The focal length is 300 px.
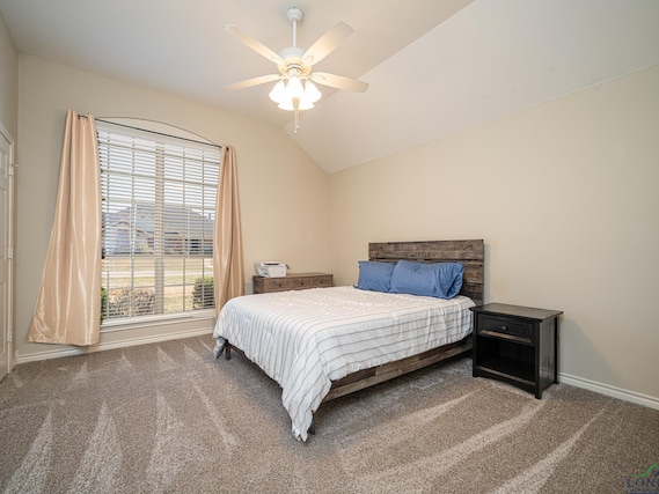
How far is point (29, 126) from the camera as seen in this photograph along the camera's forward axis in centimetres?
319

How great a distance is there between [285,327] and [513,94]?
2.97 m

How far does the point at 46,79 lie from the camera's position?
10.7ft

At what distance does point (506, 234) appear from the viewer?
303cm

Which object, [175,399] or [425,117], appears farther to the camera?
[425,117]

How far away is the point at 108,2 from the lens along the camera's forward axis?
249cm

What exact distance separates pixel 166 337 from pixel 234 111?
10.6ft

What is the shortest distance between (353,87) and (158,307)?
11.5 ft

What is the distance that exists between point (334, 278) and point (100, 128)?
3765 millimetres

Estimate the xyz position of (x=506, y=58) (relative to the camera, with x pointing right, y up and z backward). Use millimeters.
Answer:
(1555, 1652, -2629)

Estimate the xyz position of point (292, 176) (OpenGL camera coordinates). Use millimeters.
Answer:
(-613, 1179, -5073)

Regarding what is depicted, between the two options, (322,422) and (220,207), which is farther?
(220,207)

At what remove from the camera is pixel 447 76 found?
9.85 ft

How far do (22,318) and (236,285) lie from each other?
7.14ft

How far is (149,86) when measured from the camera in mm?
3739

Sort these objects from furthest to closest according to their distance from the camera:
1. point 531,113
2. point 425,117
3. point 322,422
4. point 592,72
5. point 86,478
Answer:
point 425,117 > point 531,113 > point 592,72 > point 322,422 > point 86,478

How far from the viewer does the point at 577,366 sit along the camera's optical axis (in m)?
2.55

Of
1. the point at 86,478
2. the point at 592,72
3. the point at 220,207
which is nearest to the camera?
the point at 86,478

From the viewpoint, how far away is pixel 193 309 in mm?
4184

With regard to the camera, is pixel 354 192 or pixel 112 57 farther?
pixel 354 192

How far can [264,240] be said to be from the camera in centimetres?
474

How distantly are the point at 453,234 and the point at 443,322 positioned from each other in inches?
48.3

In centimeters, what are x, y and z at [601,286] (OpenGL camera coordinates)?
(222, -32, -243)
